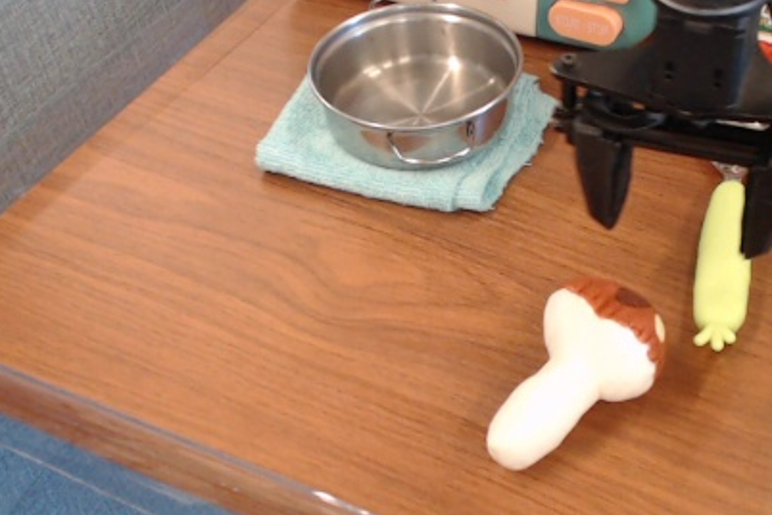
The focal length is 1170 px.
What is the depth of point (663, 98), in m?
0.39
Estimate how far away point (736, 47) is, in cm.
36.5
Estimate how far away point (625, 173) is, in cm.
44.7
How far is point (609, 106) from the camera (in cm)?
40.9
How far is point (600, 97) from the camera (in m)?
0.41
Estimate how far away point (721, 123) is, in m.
0.41
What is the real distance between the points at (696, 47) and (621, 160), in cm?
7.1
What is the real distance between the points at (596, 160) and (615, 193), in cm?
2.4
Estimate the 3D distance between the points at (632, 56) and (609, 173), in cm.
4.2
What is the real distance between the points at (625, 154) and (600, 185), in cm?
2.1
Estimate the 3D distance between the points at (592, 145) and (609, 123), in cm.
1.0
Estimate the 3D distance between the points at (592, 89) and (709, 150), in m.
0.05
